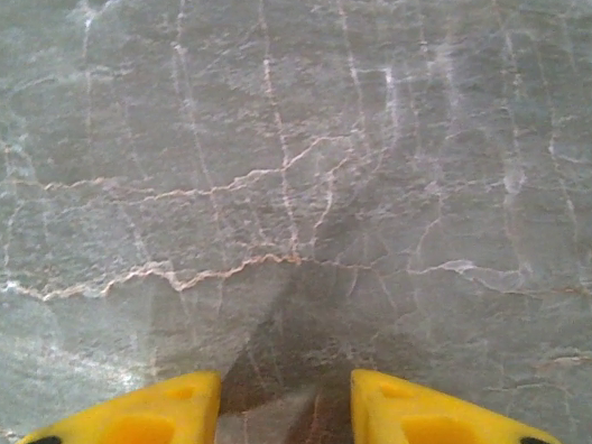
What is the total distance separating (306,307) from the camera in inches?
3.74

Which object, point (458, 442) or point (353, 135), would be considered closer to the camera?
point (458, 442)

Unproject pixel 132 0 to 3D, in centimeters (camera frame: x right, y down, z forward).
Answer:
(-3.6, -4.9, 9.6)

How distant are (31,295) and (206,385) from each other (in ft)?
0.148

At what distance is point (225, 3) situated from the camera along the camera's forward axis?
0.317 ft

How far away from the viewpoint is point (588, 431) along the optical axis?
3.76 inches

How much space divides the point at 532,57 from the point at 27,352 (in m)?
0.129

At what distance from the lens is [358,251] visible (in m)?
0.096

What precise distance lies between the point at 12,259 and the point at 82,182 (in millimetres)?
23

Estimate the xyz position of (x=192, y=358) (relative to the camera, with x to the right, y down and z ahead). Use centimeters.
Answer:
(-2.3, 3.0, 9.4)

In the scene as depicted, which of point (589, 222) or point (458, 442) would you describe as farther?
point (589, 222)

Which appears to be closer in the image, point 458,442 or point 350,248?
point 458,442

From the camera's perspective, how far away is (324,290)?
3.75 inches

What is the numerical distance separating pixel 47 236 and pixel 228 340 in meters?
0.046

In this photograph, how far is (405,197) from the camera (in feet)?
0.316

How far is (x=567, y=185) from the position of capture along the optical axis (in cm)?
9.7

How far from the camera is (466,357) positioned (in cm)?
9.5

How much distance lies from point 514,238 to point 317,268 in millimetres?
44

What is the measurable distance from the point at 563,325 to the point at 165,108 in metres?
0.100

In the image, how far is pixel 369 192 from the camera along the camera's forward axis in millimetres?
96

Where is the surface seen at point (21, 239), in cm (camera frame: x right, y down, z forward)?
(-6.0, 0.4, 9.4)
